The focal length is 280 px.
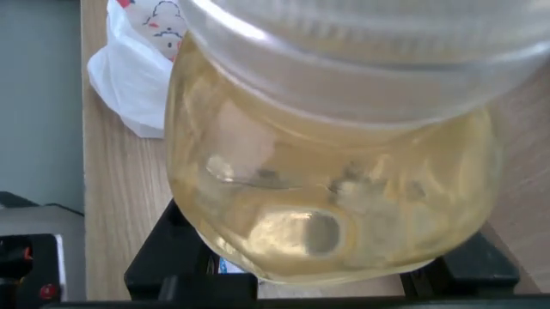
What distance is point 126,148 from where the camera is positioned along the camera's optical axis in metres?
0.296

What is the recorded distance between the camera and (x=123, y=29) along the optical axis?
27.0 centimetres

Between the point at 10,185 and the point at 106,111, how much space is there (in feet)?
3.314

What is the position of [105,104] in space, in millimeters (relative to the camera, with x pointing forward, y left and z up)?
(320, 194, 54)

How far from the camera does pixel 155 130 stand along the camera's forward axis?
30.0cm

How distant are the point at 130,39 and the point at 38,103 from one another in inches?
44.40

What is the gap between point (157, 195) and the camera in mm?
276

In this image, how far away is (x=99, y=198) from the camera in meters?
0.258

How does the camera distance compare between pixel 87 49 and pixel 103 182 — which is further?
pixel 87 49

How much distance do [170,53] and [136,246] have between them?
10.29 inches

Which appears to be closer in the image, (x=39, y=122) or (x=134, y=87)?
(x=134, y=87)

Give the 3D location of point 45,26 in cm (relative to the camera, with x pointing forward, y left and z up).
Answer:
(129.7, 106.9, 58.4)

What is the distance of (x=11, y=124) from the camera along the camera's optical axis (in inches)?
38.98

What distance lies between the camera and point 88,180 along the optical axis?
26.5cm

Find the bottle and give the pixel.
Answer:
(335, 172)

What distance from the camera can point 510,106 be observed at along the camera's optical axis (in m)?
0.352

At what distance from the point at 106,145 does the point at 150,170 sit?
0.054m
